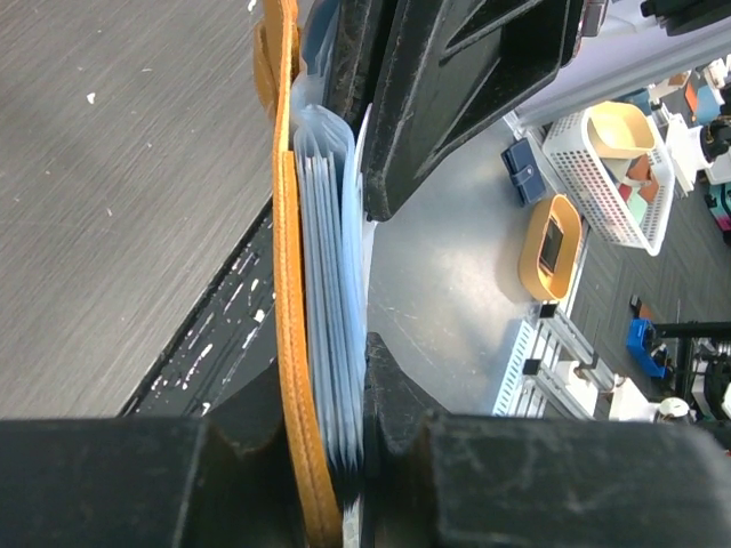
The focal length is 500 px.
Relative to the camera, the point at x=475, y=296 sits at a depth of 30 in.
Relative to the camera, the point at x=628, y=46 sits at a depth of 30 in.
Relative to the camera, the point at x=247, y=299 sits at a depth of 20 in.
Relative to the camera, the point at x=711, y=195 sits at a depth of 177 in.
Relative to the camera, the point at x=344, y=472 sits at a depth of 3 in.
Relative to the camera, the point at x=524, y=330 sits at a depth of 33 in.
